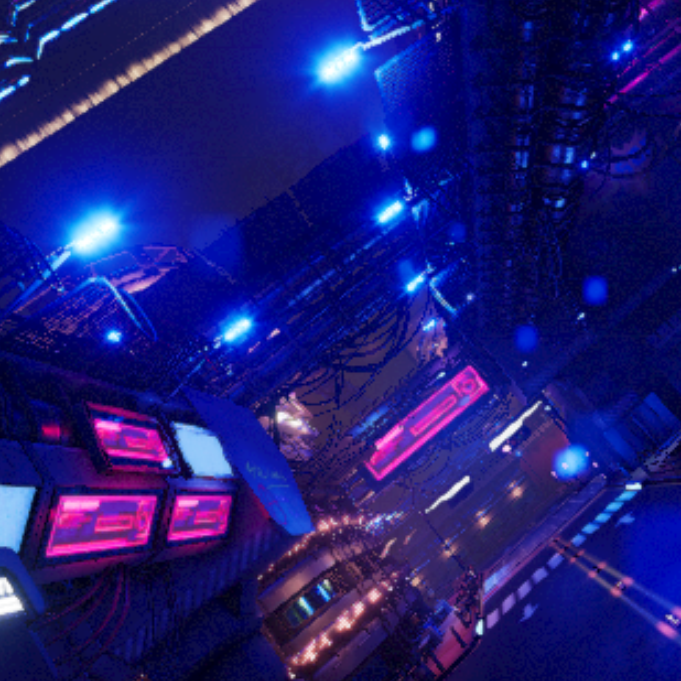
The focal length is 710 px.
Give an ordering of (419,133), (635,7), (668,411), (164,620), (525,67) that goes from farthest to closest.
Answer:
1. (668,411)
2. (164,620)
3. (419,133)
4. (525,67)
5. (635,7)

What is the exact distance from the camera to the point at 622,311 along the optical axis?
43.0 meters

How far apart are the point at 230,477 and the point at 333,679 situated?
1956 cm

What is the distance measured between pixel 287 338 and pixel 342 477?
951 inches

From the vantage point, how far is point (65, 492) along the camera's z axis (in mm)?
14614

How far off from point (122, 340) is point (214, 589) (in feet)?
31.0

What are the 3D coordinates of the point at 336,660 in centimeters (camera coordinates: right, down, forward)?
(22, 1572, 3746)

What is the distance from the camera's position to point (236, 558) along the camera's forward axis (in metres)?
23.4

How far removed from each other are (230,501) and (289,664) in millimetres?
17555

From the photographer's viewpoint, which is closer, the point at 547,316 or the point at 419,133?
the point at 419,133

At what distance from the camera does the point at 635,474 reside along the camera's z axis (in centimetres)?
3742

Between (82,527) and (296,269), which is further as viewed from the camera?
(296,269)

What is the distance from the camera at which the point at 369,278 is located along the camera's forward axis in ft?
113

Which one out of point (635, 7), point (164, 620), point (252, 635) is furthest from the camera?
point (252, 635)

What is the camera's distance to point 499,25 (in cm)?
1486

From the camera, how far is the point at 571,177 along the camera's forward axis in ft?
72.4

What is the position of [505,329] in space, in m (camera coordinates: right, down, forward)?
(10.34, -0.73, 42.51)

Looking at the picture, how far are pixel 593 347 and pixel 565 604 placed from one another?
21010 mm

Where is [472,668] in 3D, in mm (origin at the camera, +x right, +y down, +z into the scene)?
(5381, 12694, 28229)

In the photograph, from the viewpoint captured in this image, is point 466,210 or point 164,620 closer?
point 164,620

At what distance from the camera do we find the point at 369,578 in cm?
4519

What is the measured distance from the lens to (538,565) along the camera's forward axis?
38.7 metres

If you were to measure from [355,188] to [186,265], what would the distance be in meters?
8.48
